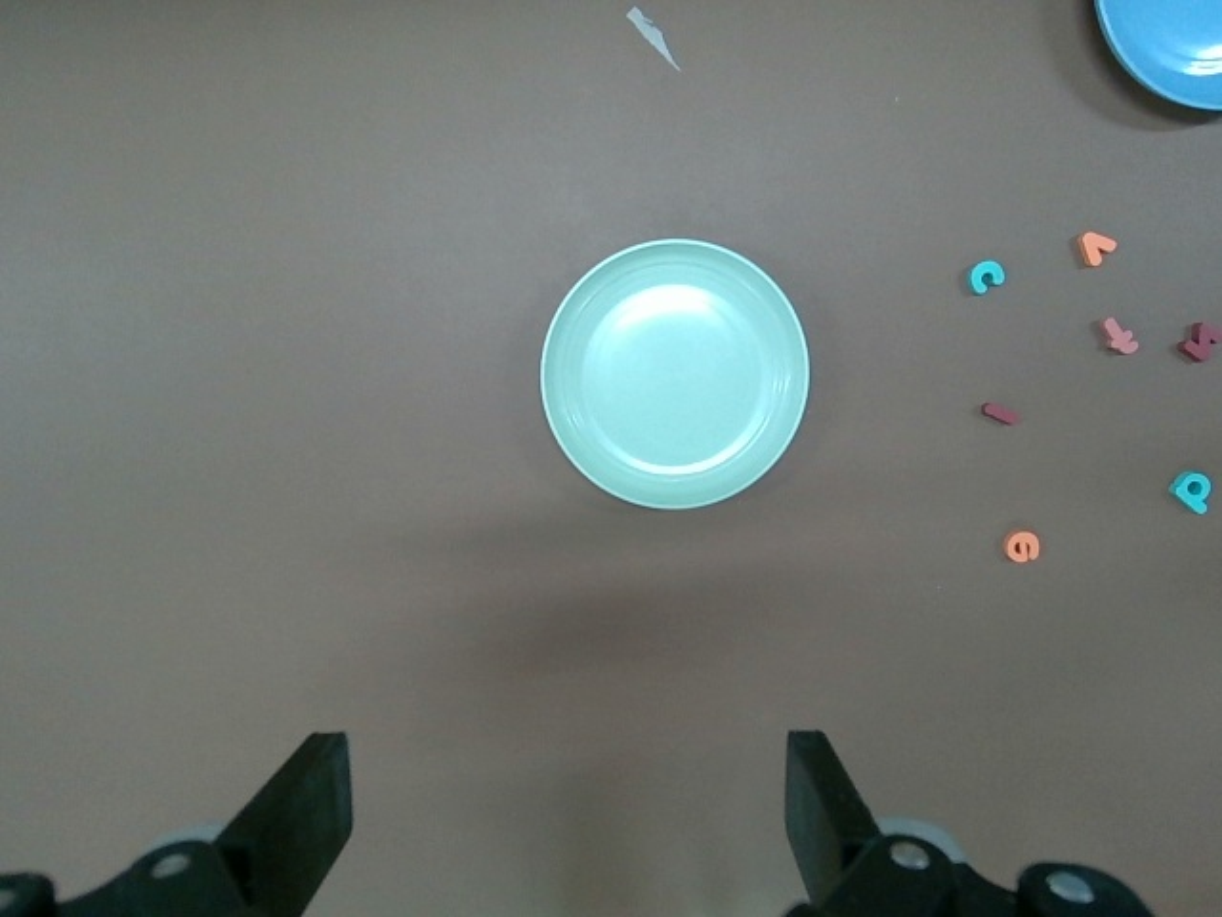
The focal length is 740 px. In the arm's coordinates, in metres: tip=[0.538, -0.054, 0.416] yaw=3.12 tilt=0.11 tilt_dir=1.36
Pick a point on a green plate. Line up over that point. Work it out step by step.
Green plate: pixel (673, 373)
Where the gripper would land: (614, 443)
Offset right in the picture ≈ 0.045 m
Offset up in the picture ≈ 0.052 m
Picture right, in the arm's axes = (cos(yaw), sin(yaw)) = (cos(3.12), sin(3.12)) = (-1.000, 0.022)
Picture up, in the arm's axes = (-sin(yaw), cos(yaw)) = (-0.022, -1.000)
Move = offset right × picture right + offset up × picture up = 0.045 × (-1.000, 0.022) + 0.052 × (-0.022, -1.000) = (-0.046, -0.051) m
Goal = tip + move = (0.538, -0.054) + (-0.046, -0.051) = (0.492, -0.105) m
Distance to move = √((-0.046)² + (-0.051)²) = 0.069 m
Lined up before moving (within 0.02 m)? 0.069 ≥ 0.02, so no
